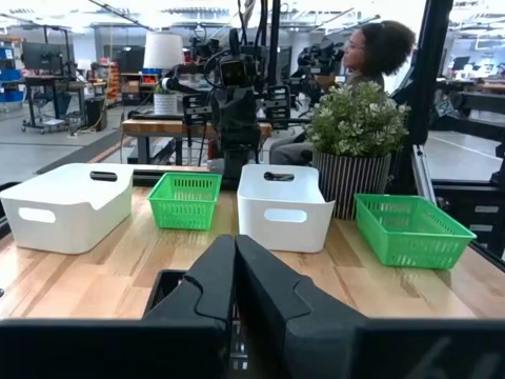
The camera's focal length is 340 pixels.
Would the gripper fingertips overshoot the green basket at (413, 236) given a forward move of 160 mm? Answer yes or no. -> no
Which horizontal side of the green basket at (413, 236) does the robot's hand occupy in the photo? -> left
